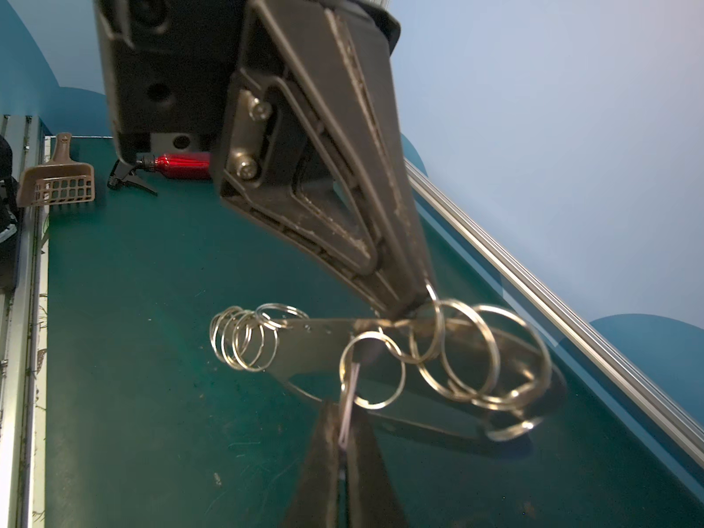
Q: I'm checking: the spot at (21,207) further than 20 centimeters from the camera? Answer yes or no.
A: Yes
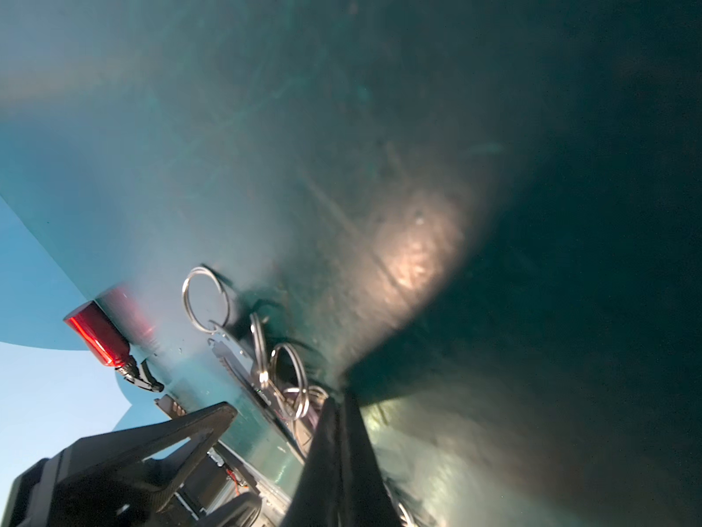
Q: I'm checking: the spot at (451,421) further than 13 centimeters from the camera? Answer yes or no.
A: No
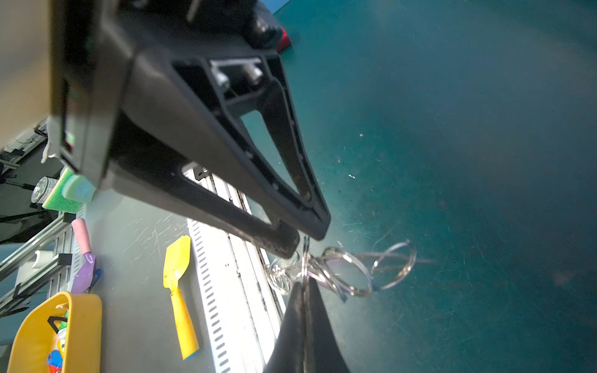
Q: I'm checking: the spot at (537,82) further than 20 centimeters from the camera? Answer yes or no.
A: Yes
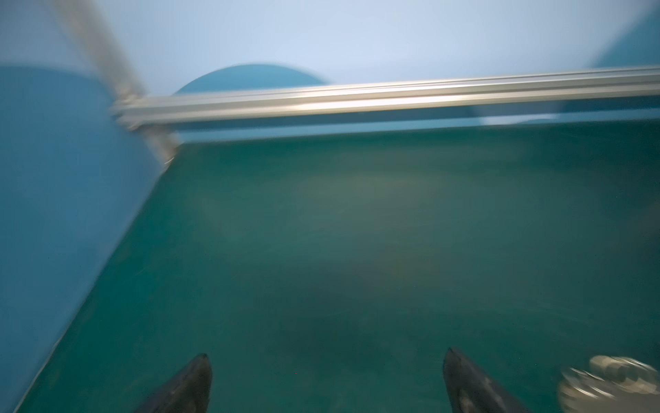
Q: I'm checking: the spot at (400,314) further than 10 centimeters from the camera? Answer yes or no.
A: Yes
